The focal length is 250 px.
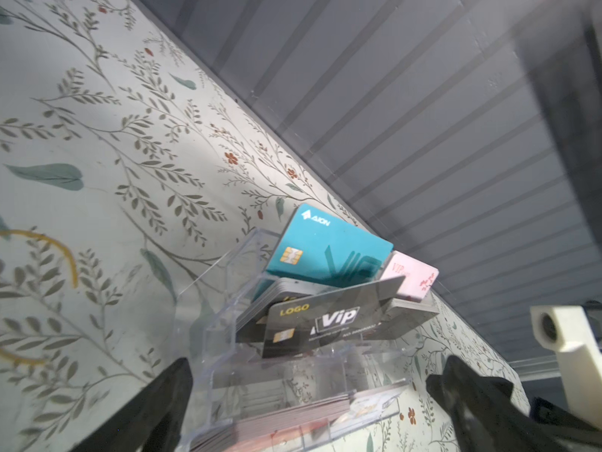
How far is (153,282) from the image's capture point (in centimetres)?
17.5

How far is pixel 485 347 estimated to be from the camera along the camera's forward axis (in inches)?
23.35

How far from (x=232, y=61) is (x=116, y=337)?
0.334m

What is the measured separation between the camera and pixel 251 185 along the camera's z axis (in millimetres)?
283

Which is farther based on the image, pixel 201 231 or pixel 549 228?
pixel 549 228

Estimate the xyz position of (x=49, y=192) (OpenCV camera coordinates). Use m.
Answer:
(-0.149, -0.019, 0.159)

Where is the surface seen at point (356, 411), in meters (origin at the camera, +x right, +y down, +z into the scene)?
(0.043, 0.134, 0.194)

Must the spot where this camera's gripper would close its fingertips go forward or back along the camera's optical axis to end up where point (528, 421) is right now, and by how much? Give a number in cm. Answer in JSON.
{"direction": "back", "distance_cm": 3.3}

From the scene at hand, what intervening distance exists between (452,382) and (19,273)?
0.664 feet

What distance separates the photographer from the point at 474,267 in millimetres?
513

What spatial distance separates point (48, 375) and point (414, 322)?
9.66 inches

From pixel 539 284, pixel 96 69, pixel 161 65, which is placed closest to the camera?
pixel 96 69

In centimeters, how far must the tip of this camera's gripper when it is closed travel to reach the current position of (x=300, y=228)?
5.8

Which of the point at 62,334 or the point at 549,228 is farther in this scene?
the point at 549,228

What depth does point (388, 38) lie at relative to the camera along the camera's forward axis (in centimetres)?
30.0

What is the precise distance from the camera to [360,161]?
409mm

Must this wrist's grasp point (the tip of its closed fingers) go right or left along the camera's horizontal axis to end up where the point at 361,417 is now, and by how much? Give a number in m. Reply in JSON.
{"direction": "right", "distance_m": 0.047}

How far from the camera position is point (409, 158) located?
390 millimetres

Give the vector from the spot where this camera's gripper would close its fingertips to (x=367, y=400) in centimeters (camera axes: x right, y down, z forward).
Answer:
(4.7, 7.5, 10.0)

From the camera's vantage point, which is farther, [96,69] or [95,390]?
[96,69]

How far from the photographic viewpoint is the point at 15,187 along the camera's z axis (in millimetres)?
150

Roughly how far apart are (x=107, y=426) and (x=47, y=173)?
6.36 inches

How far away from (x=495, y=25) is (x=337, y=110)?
0.197 metres

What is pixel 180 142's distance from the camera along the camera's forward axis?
0.243 m

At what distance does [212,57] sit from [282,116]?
11.4cm

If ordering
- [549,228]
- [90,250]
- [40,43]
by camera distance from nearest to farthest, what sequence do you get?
[90,250] → [40,43] → [549,228]

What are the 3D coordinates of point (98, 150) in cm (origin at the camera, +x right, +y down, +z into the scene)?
(-14.3, -5.0, 18.9)
